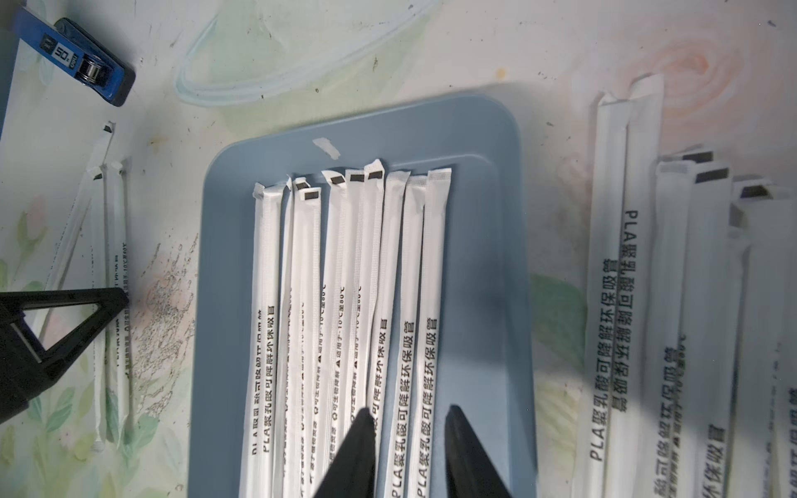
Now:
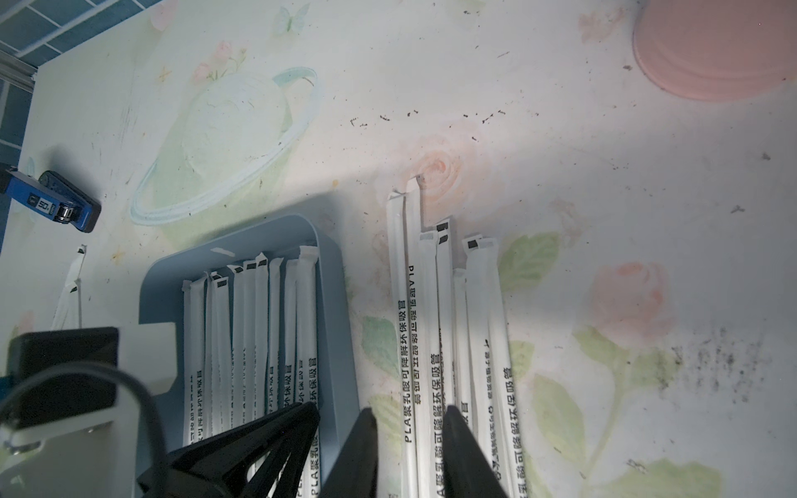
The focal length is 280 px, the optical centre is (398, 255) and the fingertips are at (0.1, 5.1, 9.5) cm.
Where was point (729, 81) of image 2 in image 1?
out of view
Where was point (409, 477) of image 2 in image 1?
out of view
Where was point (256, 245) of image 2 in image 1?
[375, 145]
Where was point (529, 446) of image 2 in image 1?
out of view
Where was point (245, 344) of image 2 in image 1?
[343, 282]
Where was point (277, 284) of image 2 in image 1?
[397, 209]
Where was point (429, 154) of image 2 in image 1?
[678, 43]
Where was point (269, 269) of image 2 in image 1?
[385, 185]
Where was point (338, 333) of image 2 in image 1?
[508, 292]
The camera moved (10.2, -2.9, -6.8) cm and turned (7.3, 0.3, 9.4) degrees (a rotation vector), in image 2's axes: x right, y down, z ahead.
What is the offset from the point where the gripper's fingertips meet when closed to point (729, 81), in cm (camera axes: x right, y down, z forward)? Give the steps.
Match in image 1: out of view, so can't triangulate
Depth by eye: about 15.9 cm
Right of the camera: about 18.8 cm
Down from the camera: about -9.2 cm
Offset = (right, down, depth) - fingertips = (18.8, -9.2, 15.9) - (0.1, 5.1, 9.5) = (18.7, -14.3, 6.4) cm
Between the fingers? no
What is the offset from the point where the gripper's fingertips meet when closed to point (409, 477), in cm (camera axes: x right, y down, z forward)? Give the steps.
Match in image 1: out of view, so can't triangulate
Depth by eye: about 18.7 cm
Right of the camera: about 0.7 cm
Down from the camera: about 13.8 cm
Offset = (right, down, depth) - fingertips = (0.7, 13.8, 18.7) - (0.1, 5.1, 9.5) = (0.6, 8.7, 9.2) cm
Between the fingers? no
